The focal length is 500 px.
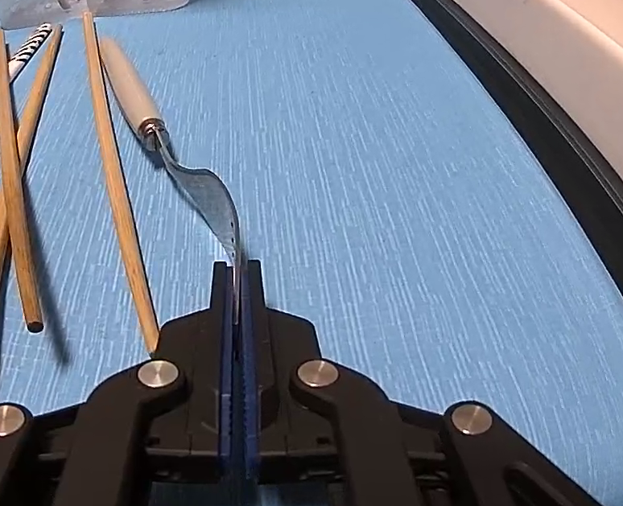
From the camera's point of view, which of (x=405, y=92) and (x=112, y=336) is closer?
(x=112, y=336)

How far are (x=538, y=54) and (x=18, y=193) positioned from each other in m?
0.22

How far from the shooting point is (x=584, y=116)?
0.553ft

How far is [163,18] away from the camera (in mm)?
266

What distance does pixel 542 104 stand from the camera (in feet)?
0.62

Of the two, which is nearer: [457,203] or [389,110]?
[457,203]

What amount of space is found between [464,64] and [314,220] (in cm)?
13.8

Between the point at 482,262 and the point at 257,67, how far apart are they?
144mm

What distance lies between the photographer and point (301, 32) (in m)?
0.25

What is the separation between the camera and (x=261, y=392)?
83 millimetres

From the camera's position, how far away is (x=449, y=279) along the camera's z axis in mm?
147

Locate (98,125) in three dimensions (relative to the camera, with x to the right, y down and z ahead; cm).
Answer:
(-8.9, -5.2, 18.8)

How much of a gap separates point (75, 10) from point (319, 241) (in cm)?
25.0

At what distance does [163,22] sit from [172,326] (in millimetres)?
235

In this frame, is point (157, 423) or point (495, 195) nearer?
point (157, 423)

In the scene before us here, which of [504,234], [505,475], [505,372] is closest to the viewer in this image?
[505,475]

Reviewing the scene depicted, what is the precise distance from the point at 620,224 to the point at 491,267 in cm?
5.3

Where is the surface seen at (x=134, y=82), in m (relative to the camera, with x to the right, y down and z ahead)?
(-0.080, -0.076, 0.203)

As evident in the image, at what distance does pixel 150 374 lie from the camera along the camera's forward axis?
0.263 ft

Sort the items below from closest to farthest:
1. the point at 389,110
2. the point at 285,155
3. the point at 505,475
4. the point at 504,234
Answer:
1. the point at 505,475
2. the point at 504,234
3. the point at 285,155
4. the point at 389,110

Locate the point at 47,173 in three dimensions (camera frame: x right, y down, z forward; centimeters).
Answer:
(-10.0, -2.8, 16.6)

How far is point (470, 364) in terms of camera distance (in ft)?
0.42

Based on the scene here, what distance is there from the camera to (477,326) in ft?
0.45
